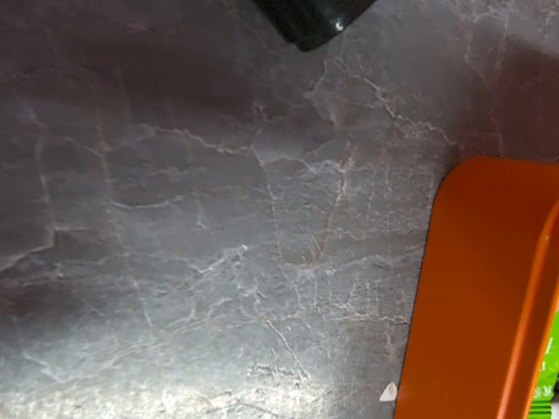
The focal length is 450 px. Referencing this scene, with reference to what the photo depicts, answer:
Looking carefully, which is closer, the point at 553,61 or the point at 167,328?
the point at 167,328

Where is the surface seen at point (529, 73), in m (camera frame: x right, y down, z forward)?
(0.102, -0.052, 0.178)

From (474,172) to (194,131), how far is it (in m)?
0.098

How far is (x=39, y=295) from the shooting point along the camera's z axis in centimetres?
13.4

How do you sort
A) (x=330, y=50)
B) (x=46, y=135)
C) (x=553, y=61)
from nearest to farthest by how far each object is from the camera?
(x=46, y=135) < (x=330, y=50) < (x=553, y=61)

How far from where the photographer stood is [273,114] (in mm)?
147

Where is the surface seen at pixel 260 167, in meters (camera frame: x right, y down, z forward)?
(-0.005, -0.012, 0.148)

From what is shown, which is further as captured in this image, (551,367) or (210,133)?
(551,367)

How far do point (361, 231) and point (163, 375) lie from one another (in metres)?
0.080

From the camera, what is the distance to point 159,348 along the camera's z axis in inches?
5.76

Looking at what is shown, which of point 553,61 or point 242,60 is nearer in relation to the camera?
point 242,60

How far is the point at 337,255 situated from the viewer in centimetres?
16.2

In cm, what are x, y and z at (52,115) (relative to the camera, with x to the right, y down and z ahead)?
(-5.5, -2.1, 12.9)

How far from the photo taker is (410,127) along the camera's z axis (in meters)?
0.164

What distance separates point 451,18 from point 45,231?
0.143 m

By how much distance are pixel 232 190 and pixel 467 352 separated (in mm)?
93

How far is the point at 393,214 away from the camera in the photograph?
167mm

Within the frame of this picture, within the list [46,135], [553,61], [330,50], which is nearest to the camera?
[46,135]

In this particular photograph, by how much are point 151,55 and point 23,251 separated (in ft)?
0.192

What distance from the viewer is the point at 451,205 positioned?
162 millimetres

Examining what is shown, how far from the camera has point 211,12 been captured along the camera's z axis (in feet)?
0.448

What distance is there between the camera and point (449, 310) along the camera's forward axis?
0.157m

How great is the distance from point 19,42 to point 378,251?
11.8 centimetres
